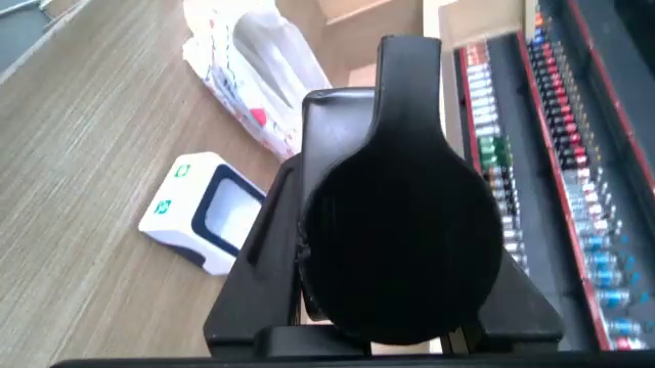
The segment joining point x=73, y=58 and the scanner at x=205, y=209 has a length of 17.4 cm.
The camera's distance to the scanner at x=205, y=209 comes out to 32.9 cm.
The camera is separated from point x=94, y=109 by 30.2 cm.
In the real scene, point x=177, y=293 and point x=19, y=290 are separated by 13.7 cm, point to point.
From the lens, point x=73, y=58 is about 29.1 cm away.
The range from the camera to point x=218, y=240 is 33.7 cm.
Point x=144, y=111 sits 34.6 cm from the camera.
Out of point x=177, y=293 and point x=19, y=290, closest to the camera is point x=19, y=290.
